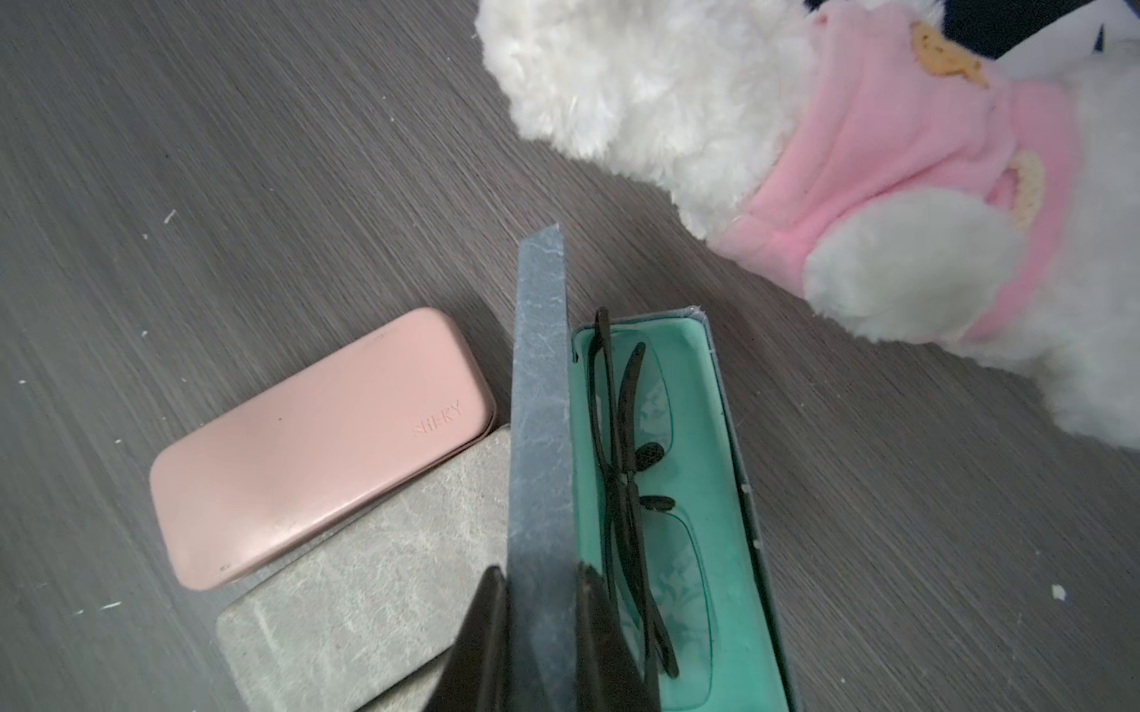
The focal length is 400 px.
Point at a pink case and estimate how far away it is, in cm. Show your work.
Position in the image: (389, 404)
Edges: (162, 534), (473, 359)
Span in the image = sqrt((473 - 162)**2 + (534 - 359)**2) = 357 px
True span ~ 16.2 cm
Distance from the camera = focal length * true span / span in the image = 400 * 16.2 / 357 = 18.2 cm
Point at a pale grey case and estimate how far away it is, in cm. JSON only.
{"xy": [354, 616], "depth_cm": 17.8}
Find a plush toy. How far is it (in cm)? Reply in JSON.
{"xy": [924, 191], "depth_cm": 13.1}
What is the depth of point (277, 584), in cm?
18.1
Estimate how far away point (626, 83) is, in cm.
12.5
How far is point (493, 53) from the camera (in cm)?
12.3
